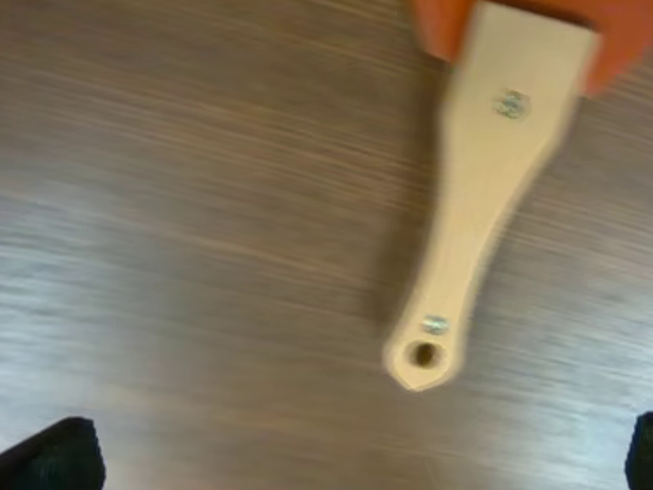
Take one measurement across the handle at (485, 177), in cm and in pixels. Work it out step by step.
True size ≈ 12.7 cm
Opposite edges: (417, 389), (539, 15)
Apparent size = √((539 - 417)² + (389 - 15)²) = 393 px
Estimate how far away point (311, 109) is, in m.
0.176
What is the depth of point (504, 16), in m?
0.150
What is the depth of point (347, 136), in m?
0.179
